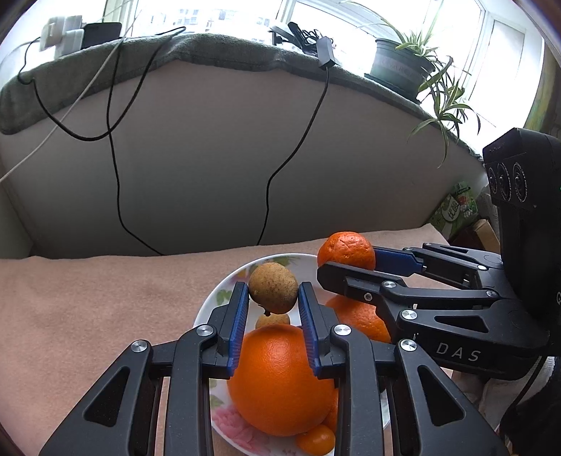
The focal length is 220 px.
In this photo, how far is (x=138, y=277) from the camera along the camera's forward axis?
0.546 ft

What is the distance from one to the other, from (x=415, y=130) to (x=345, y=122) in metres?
0.119

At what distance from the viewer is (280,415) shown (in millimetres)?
84

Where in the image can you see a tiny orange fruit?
(316,439)

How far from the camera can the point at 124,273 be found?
16.3cm

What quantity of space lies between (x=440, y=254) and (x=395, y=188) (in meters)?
0.406

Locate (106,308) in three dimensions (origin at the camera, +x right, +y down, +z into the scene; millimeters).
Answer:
(-147, 68, 134)

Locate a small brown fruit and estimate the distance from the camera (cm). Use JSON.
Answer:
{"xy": [273, 287], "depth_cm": 11.0}

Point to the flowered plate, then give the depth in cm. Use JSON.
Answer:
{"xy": [220, 298], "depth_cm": 15.1}

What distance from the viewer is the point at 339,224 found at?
1.651ft

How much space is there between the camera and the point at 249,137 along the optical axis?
0.898 feet

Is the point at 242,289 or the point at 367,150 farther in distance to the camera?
the point at 367,150

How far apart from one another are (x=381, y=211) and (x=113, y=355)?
23.38 inches

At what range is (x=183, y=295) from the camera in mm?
171

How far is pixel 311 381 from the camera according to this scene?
0.095 metres

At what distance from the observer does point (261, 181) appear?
0.334m

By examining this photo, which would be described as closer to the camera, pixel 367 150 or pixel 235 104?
pixel 235 104

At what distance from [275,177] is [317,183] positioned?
0.279 ft

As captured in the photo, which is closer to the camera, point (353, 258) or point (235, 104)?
point (353, 258)

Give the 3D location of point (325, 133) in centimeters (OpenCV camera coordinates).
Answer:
(7.0, -14.3, 31.0)

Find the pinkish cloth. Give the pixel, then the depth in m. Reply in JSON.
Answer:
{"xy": [98, 298], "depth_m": 0.137}
